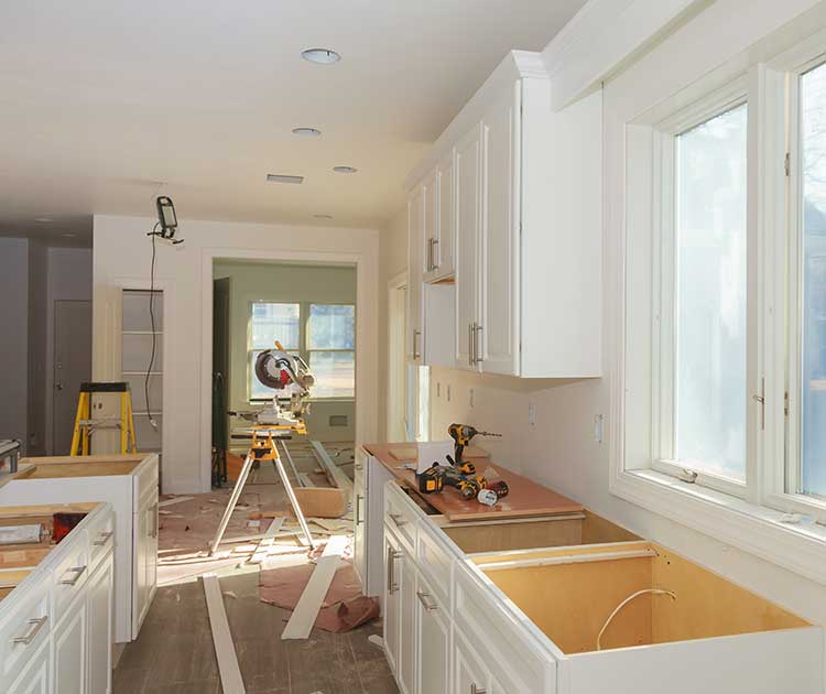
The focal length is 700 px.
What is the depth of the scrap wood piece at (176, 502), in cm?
619.5
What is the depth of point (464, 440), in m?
3.189
